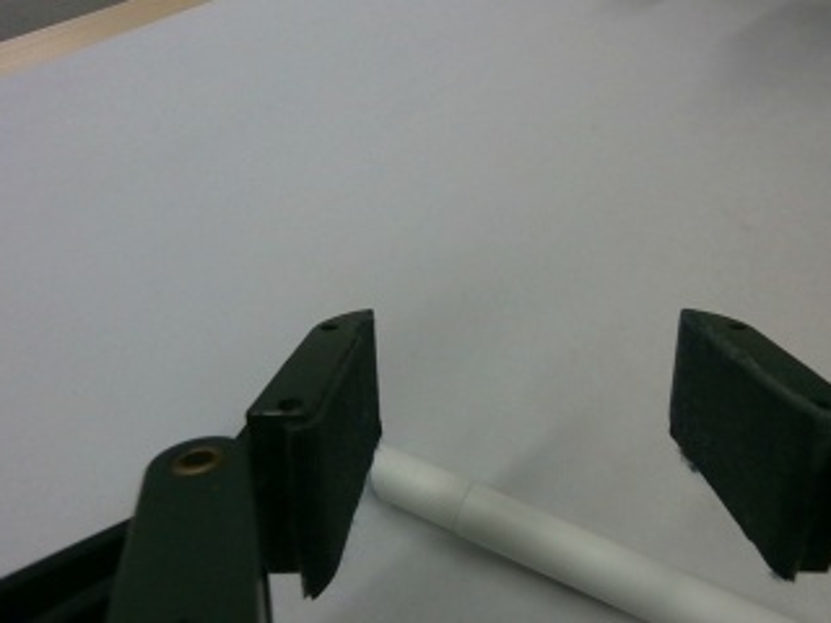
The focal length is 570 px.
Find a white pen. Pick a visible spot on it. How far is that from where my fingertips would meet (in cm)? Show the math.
Where the fingertips would meet: at (528, 349), depth ~ 11.4 cm
White pen: at (554, 538), depth ~ 12.8 cm
Ahead = object depth - fingertip depth = 12.8 - 11.4 = 1.4 cm
Right of the fingertips ~ 0.7 cm
Down from the fingertips ~ 4.4 cm
Total distance = sqrt(ahead**2 + right**2 + down**2) = sqrt(1.4**2 + 0.7**2 + 4.4**2) = 4.7 cm
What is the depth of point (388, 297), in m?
0.188
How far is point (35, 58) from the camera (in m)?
0.327
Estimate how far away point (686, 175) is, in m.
0.223
